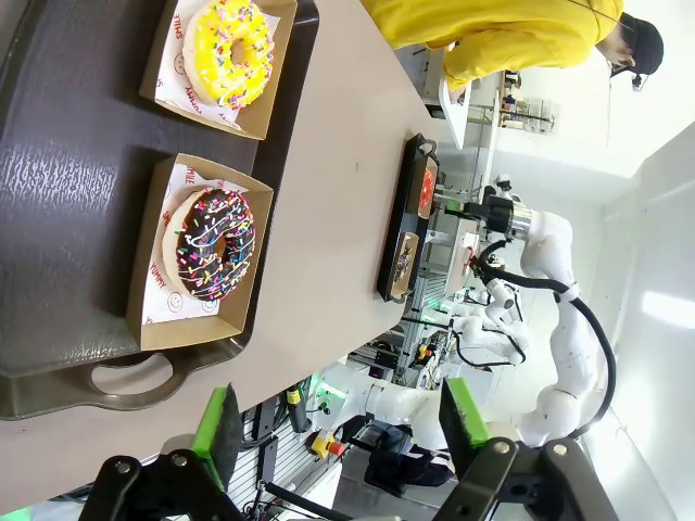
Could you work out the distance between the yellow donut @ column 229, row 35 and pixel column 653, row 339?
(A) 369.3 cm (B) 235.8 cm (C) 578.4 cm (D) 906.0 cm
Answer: (A)
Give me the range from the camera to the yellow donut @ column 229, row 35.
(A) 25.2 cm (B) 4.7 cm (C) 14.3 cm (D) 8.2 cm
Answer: (A)
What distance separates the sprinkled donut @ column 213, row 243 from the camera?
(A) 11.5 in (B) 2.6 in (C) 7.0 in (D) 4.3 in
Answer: (A)
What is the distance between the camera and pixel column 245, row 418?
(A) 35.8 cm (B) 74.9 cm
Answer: (B)
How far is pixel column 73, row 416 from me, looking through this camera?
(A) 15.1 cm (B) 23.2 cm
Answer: (B)
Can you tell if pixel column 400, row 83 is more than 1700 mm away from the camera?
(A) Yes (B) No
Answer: (B)
